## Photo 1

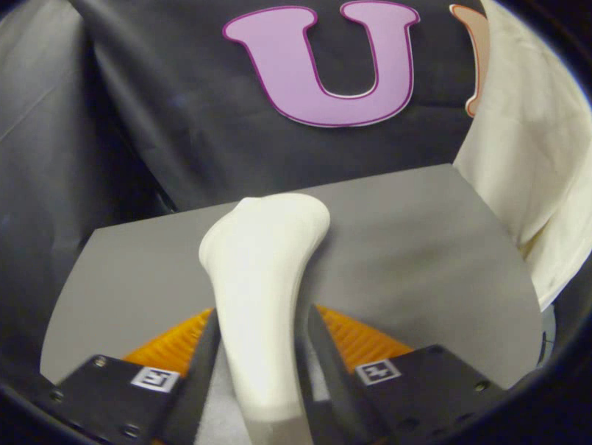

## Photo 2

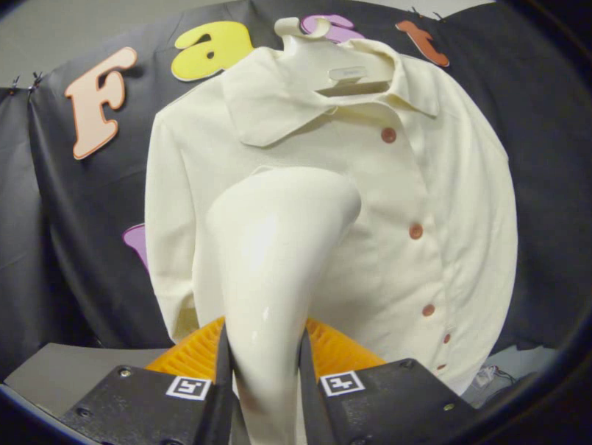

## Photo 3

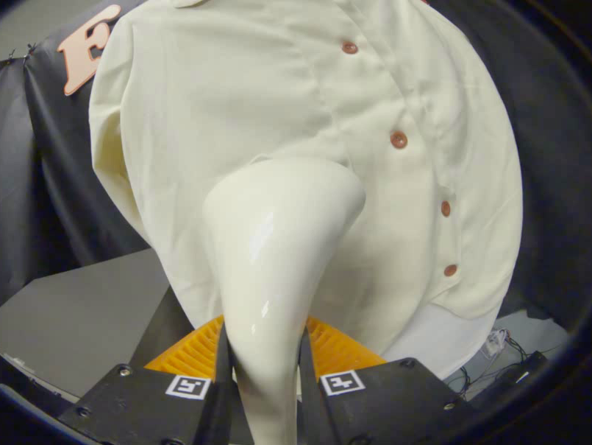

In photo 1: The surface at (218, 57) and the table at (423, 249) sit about 42.3 cm from each other.
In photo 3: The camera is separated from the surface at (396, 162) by 17.3 cm.
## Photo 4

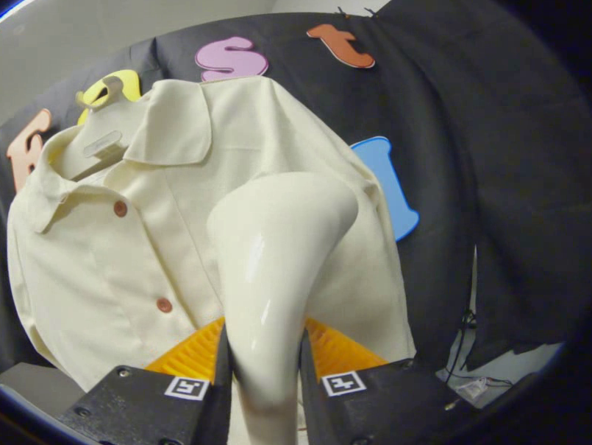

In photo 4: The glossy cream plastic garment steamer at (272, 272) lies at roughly 11.0 cm from the camera.
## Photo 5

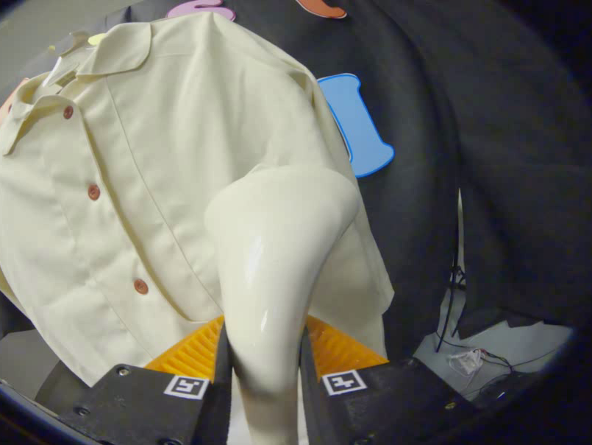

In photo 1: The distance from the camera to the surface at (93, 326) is 17.4 cm.
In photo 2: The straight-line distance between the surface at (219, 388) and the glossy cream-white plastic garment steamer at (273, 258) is 7.1 cm.
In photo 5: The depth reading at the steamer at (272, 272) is 10.9 cm.
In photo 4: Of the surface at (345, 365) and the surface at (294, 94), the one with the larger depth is the surface at (294, 94).
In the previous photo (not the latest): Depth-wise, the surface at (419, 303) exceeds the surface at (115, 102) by 40.0 cm.
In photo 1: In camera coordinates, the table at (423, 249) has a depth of 18.1 cm.
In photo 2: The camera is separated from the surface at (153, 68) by 42.0 cm.
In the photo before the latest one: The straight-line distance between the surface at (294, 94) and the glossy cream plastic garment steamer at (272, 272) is 62.4 cm.
